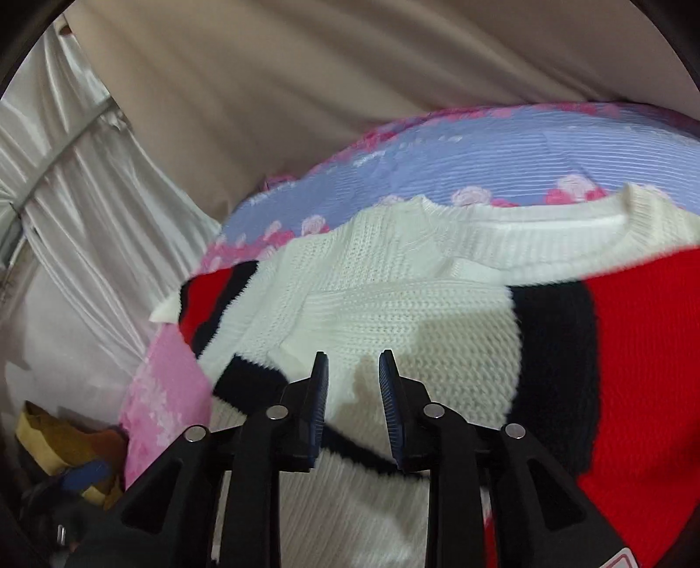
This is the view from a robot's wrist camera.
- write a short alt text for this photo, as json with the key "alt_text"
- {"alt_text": "a black two-fingered gripper over a white, black and red knit sweater lying on a patterned sheet"}
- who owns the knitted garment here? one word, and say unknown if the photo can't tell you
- unknown
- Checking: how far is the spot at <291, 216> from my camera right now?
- 0.375 m from the camera.
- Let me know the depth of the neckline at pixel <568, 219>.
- I'd say 0.144 m.
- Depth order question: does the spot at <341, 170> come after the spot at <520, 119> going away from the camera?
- yes
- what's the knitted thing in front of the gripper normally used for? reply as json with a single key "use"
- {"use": "wearing on the upper body to keep warm"}
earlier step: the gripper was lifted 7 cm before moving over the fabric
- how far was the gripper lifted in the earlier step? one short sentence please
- it was lifted 7 cm.
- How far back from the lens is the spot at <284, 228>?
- It's 0.364 m away.
